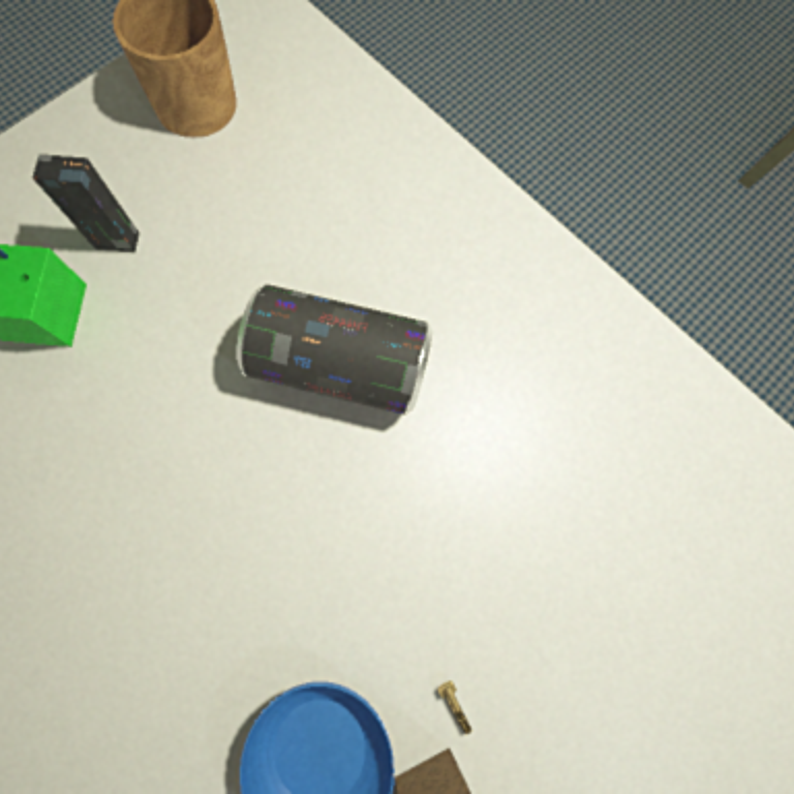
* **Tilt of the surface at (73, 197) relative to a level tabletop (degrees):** 90°
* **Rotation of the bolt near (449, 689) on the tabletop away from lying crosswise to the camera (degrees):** 62°
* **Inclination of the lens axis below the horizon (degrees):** 75°
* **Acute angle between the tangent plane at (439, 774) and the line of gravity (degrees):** 0°
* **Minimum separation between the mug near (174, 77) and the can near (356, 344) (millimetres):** 168 mm
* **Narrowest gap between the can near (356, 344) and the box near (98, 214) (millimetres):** 118 mm
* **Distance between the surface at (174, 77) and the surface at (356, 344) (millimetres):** 245 mm
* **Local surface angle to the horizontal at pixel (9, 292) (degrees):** 1°
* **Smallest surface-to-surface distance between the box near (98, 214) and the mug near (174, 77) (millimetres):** 93 mm
